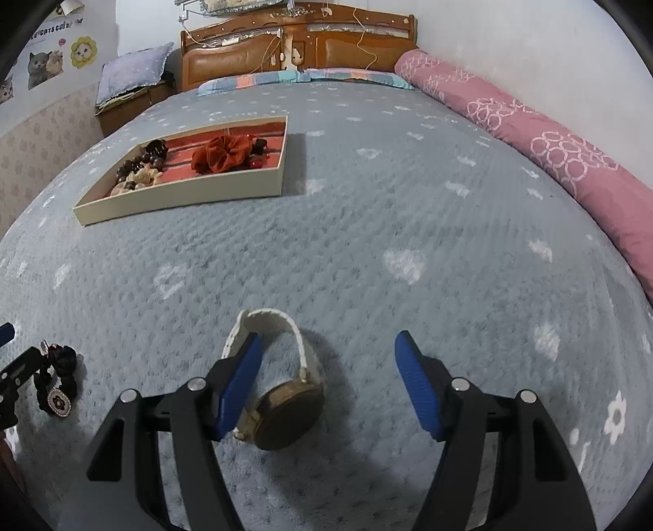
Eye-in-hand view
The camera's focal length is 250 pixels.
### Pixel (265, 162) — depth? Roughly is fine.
32 centimeters

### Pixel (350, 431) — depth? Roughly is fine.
11 centimeters

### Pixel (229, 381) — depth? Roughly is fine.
8 centimeters

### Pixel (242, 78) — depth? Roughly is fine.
109 centimeters

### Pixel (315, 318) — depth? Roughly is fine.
16 centimeters

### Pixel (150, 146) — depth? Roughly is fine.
32 centimeters

